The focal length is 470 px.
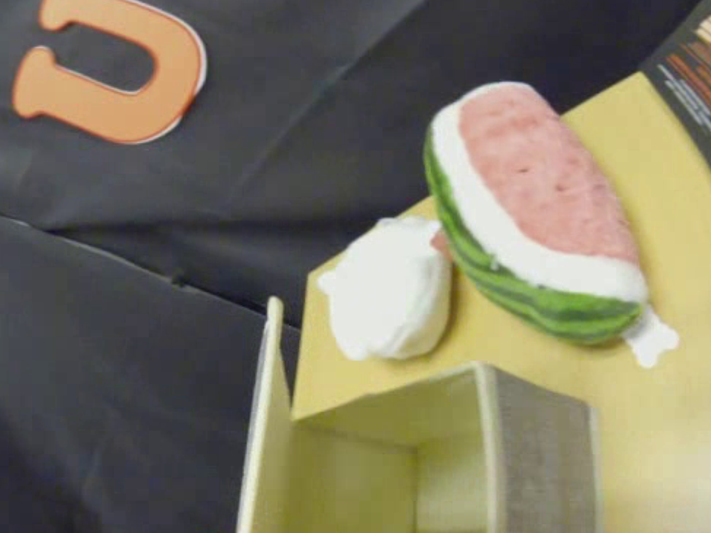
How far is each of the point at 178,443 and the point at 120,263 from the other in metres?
0.483

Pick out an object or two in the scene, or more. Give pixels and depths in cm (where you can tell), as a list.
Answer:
- watermelon plush [535,209]: 34.1 cm
- storage box [476,501]

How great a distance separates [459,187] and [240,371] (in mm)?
812

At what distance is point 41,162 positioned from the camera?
0.757 m

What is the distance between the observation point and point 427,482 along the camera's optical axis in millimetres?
413

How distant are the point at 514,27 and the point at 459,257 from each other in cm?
39.6

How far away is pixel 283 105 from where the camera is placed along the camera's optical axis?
675 mm

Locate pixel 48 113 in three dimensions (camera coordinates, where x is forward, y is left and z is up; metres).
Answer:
(0.672, 0.519, 0.344)

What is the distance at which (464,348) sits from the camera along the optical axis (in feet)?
1.648

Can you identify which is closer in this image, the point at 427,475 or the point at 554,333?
the point at 554,333

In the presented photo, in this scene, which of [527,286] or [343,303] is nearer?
[527,286]

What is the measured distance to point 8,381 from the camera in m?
0.735

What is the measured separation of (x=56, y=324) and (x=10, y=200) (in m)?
0.348

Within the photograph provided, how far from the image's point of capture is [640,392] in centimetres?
31.7

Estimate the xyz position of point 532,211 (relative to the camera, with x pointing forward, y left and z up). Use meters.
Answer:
(0.342, -0.136, 0.052)

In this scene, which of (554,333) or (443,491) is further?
(443,491)

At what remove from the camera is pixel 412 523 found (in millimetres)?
392

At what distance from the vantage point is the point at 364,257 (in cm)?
53.5
